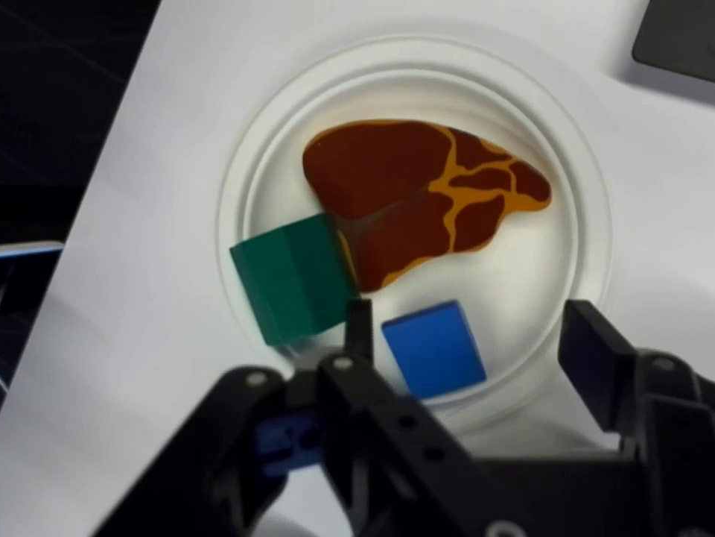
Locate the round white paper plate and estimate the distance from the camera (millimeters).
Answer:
(593, 217), 198 millimeters

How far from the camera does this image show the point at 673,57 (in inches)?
7.42

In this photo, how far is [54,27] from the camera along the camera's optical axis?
3.416 feet

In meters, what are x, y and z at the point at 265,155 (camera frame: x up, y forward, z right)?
(0.045, 0.218, -0.037)

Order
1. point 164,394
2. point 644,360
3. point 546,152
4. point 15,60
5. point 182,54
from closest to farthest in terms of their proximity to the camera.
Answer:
point 644,360
point 546,152
point 182,54
point 164,394
point 15,60

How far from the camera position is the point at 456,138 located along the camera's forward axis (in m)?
0.200

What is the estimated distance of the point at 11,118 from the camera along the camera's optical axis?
3.545ft

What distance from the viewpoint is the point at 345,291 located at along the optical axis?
193 mm

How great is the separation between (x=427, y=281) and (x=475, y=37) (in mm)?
94

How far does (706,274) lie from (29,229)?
11.25 inches

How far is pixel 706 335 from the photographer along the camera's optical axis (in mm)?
201

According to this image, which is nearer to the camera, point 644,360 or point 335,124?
point 644,360

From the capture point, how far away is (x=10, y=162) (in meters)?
1.092

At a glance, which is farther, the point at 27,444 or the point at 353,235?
the point at 27,444

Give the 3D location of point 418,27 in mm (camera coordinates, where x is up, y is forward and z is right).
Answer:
(92, 208, 23)

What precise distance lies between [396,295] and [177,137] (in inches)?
4.48

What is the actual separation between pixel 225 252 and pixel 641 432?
0.170 m

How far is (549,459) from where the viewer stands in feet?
0.314
